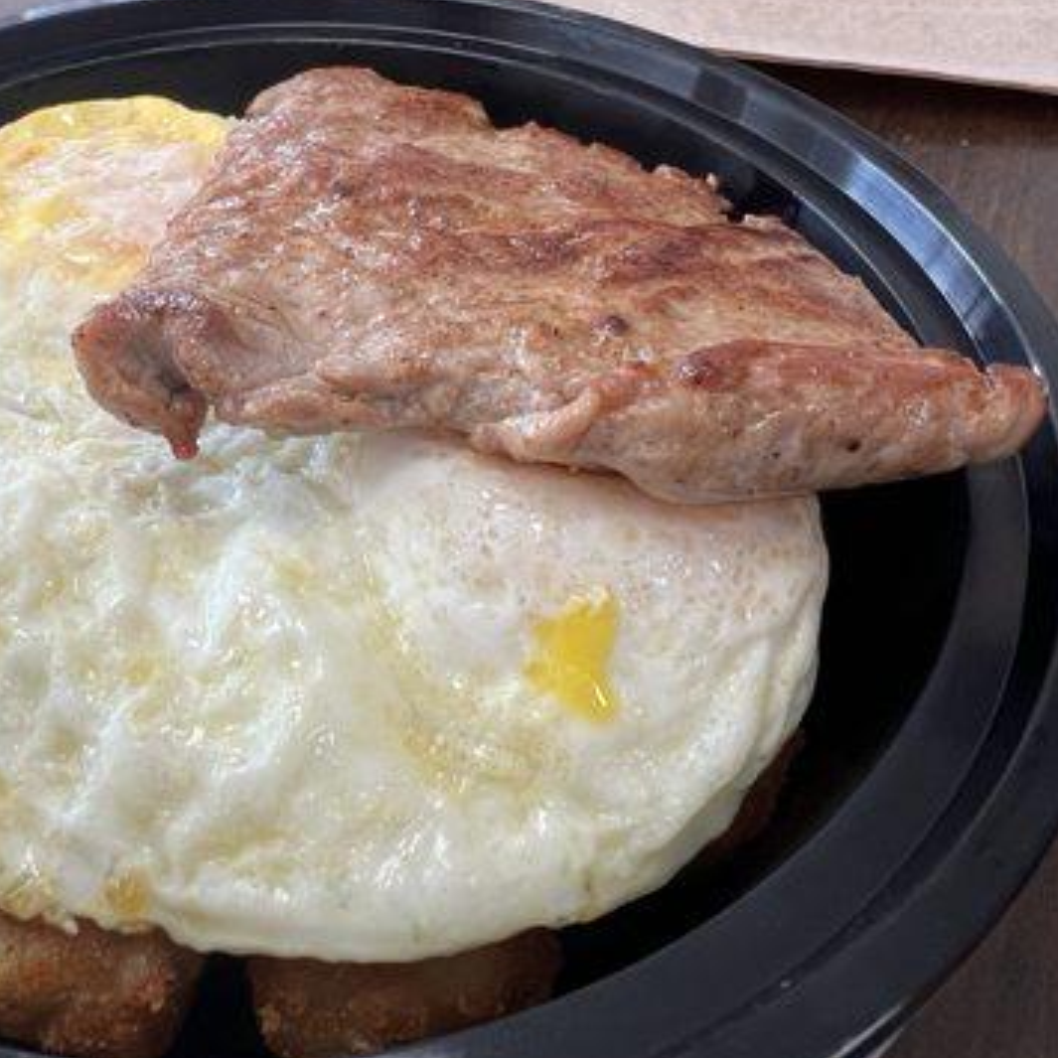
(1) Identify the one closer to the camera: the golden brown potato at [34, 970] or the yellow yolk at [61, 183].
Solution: The golden brown potato.
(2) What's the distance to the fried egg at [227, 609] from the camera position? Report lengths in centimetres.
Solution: Around 24.4 cm.
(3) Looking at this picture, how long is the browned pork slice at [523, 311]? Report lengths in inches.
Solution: Around 4.1 in.
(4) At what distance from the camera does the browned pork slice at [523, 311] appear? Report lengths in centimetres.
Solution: Around 24.3 cm.
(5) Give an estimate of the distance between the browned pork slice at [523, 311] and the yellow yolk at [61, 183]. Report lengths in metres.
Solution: Around 0.086 m.
